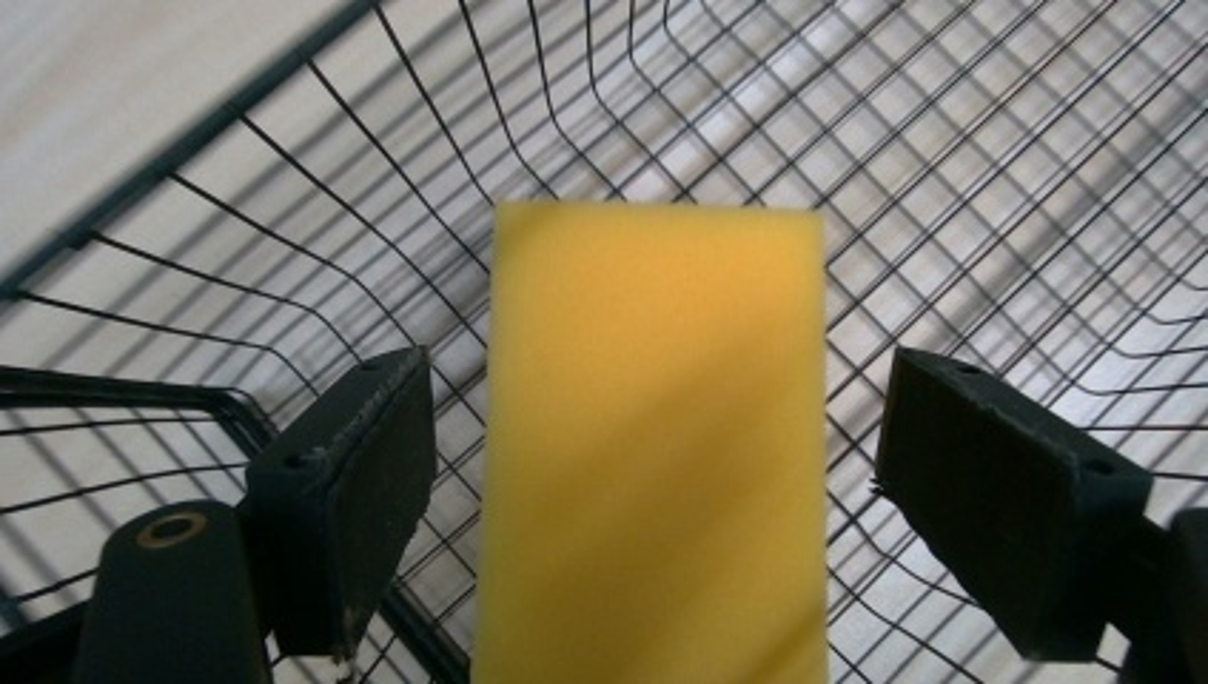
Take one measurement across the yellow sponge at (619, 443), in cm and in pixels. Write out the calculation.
Real size ≈ 6.5 cm
Endpoints: (488, 443), (821, 443)
Size in pixels = 821 − 488 = 333 px
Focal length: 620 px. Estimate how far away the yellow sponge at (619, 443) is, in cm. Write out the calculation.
Distance from the camera = focal length × real size / size in pixels = 620 × 6.5 / 333 = 12.1 cm
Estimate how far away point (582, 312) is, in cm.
12.4
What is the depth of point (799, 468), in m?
0.120
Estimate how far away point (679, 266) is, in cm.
12.6
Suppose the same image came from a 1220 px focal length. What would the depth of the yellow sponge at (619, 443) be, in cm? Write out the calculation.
Distance from the camera = focal length × real size / size in pixels = 1220 × 6.5 / 333 = 23.8 cm
